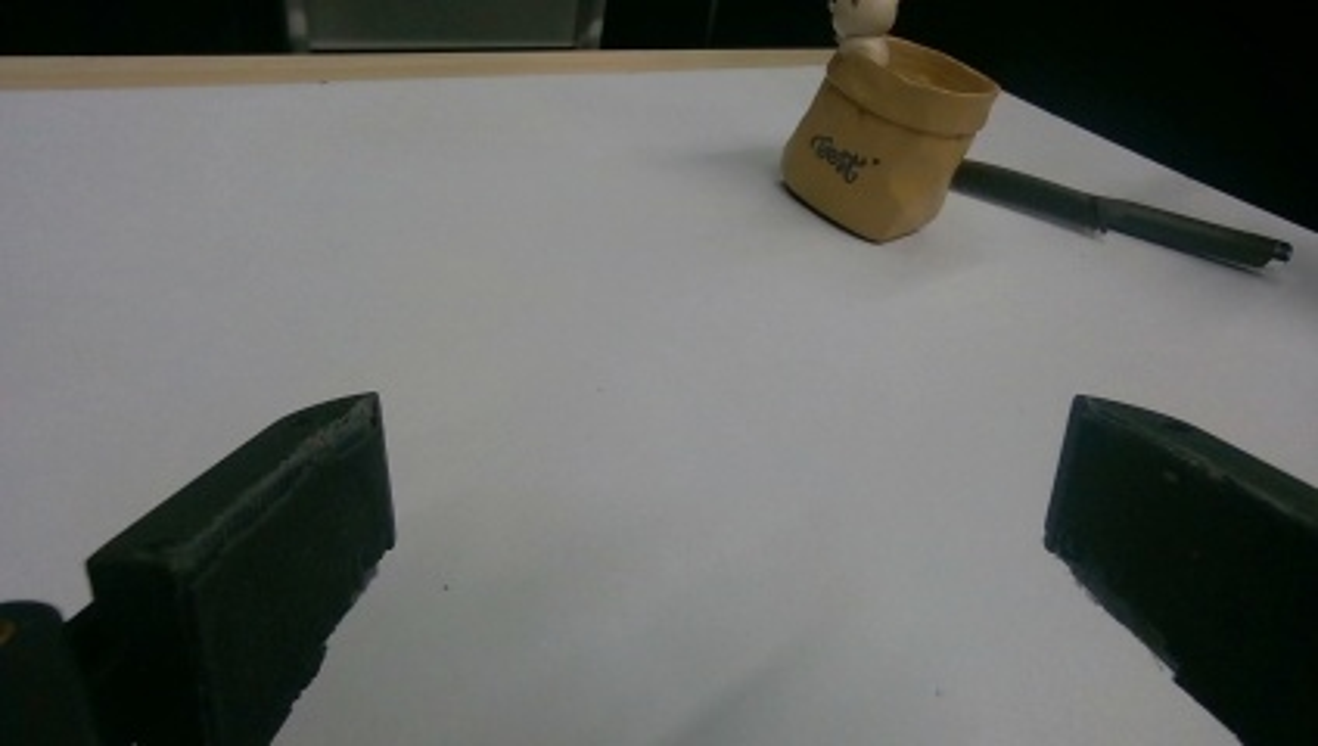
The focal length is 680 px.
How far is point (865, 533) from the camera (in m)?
0.200
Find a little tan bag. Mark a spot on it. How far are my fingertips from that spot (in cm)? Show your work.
Where the fingertips would meet: at (716, 417), depth: about 11.4 cm
Little tan bag: at (875, 147), depth: about 31.2 cm
Ahead = object depth - fingertip depth = 31.2 - 11.4 = 19.8 cm
Right of the fingertips: about 9.1 cm
Down from the fingertips: about -11.2 cm
Total distance = sqrt(ahead^2 + right^2 + down^2) = sqrt(19.8^2 + 9.1^2 + (-11.2)^2) = 24.5 cm
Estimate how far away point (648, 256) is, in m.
0.290
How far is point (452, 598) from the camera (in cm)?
15.9
